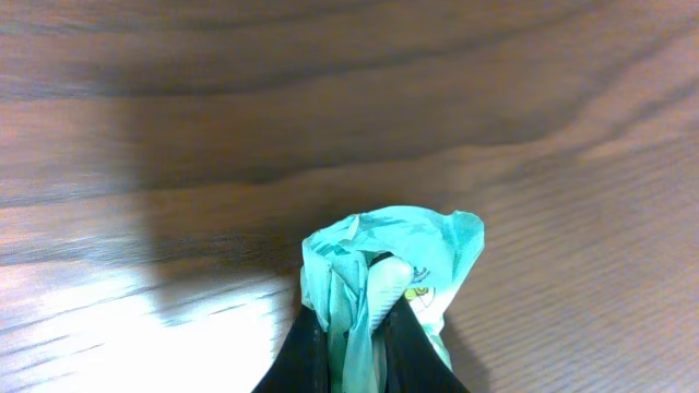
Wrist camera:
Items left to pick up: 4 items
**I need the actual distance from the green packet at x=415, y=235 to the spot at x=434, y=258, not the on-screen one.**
0.8 centimetres

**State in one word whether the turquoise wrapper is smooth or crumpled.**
Crumpled

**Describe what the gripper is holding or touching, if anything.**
The gripper is holding a crumpled, shiny turquoise wrapper or packet.

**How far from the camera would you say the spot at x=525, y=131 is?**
13.2 centimetres

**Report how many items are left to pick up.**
4 items

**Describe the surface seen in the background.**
It is a brown wood-grain surface with a bright patch of reflected light.

